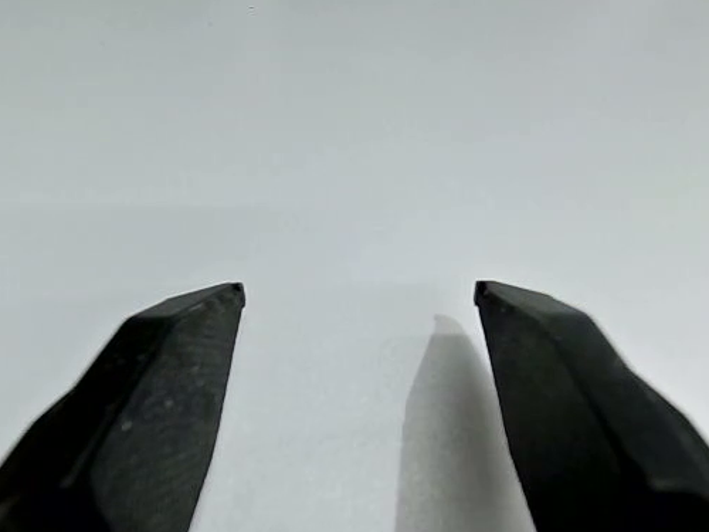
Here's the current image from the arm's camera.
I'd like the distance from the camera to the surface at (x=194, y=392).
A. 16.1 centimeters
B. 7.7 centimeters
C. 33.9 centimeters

B.

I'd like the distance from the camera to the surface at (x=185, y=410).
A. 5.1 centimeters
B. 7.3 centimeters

B.

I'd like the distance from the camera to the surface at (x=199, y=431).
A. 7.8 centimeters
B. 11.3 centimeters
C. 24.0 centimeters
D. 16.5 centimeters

A.

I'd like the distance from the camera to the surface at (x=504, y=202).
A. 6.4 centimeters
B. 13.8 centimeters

B.

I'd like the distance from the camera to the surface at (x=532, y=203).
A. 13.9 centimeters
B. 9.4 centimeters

A.

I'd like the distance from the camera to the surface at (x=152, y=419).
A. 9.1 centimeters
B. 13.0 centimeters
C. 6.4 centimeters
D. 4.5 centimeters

C.

